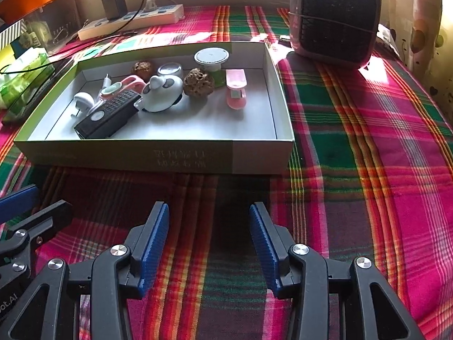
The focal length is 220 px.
Prompt: Is pulling the pink stapler to the right in the photo a way to move it away from the white round gadget? Answer in JSON.
Response: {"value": "yes"}

Prompt: Does nudging the pink stapler on its right side, as the camera sees it, move it closer or farther, relative to the white round gadget? Answer in JSON.
Response: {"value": "closer"}

Prompt: If you covered the half of the photo that does show the part of the shallow cardboard box at (137, 159), which half would stay visible, right or left? Answer in JSON.
Response: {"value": "right"}

Prompt: Does dragging the shallow cardboard box at (137, 159) rightward take it away from the middle of the image? Answer in JSON.
Response: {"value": "no"}

